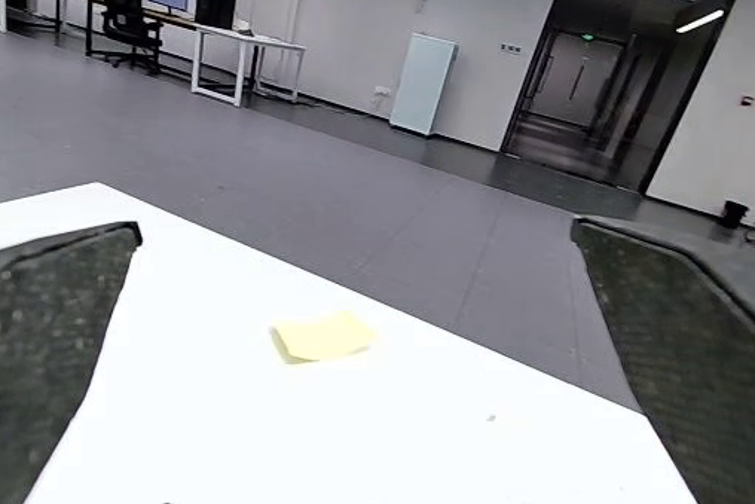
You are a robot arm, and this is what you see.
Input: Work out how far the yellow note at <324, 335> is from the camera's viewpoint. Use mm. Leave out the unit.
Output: 417
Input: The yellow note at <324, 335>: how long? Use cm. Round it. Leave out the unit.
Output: 10
